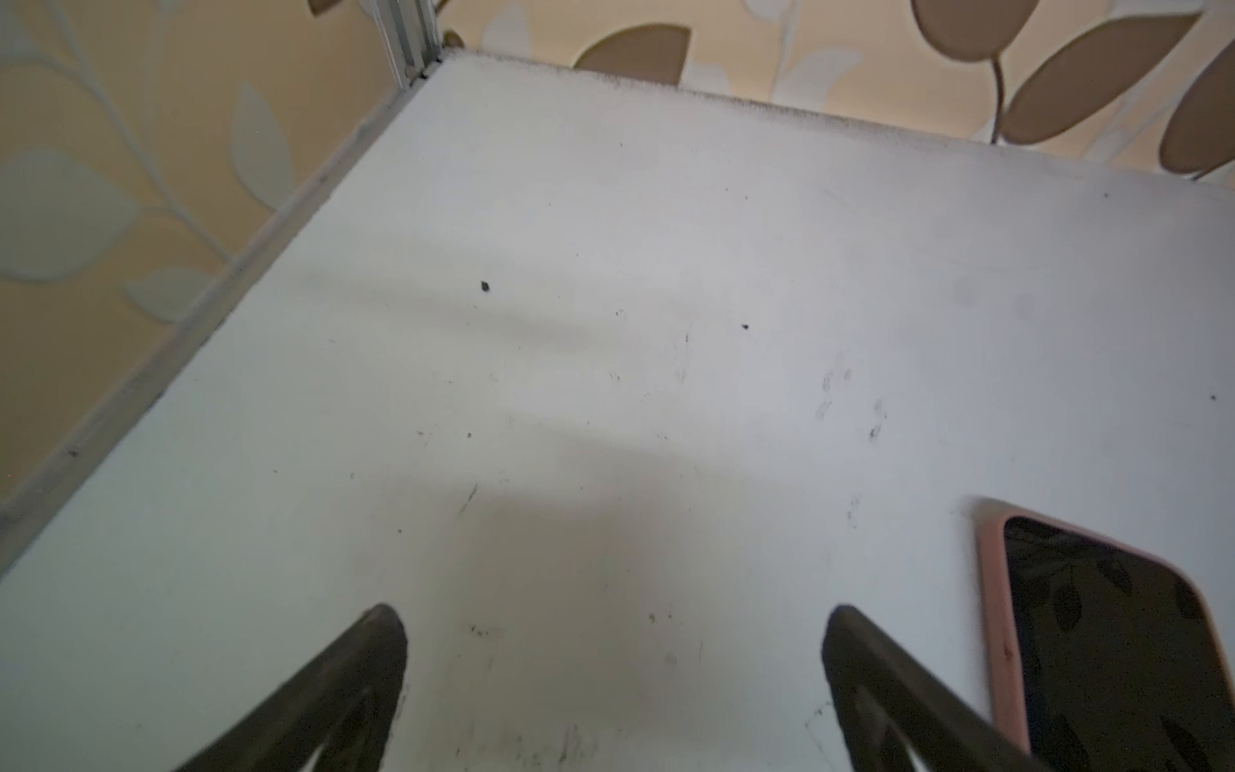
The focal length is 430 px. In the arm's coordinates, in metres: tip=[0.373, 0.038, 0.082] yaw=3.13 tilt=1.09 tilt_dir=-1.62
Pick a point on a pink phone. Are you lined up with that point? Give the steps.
Pink phone: pixel (1108, 663)
Going straight down, the gripper lands at: (597, 666)
Offset right in the picture ≈ 0.176 m
Offset up in the picture ≈ -0.001 m
Picture right, in the arm's axes = (cos(yaw), sin(yaw)) = (cos(3.13), sin(3.13)) = (-1.000, 0.012)
Picture up, in the arm's axes = (-sin(yaw), cos(yaw)) = (-0.012, -1.000)
Move = offset right × picture right + offset up × picture up = 0.176 × (-1.000, 0.012) + (-0.001) × (-0.012, -1.000) = (-0.176, 0.003) m
Target = tip + move = (0.373, 0.038) + (-0.176, 0.003) = (0.197, 0.041) m
Distance to move = √((-0.176)² + 0.003²) = 0.176 m
Lined up (within 0.02 m)? 0.176 ≥ 0.02, so no
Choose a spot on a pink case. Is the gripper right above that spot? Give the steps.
Pink case: pixel (992, 556)
Going straight down, the gripper lands at: (597, 666)
Offset right in the picture ≈ 0.153 m
Offset up in the picture ≈ 0.033 m
Picture right, in the arm's axes = (cos(yaw), sin(yaw)) = (cos(3.13), sin(3.13)) = (-1.000, 0.012)
Picture up, in the arm's axes = (-sin(yaw), cos(yaw)) = (-0.012, -1.000)
Move = offset right × picture right + offset up × picture up = 0.153 × (-1.000, 0.012) + 0.033 × (-0.012, -1.000) = (-0.153, -0.031) m
Target = tip + move = (0.373, 0.038) + (-0.153, -0.031) = (0.220, 0.007) m
Distance to move = √((-0.153)² + (-0.031)²) = 0.156 m
Lined up (within 0.02 m)? 0.156 ≥ 0.02, so no
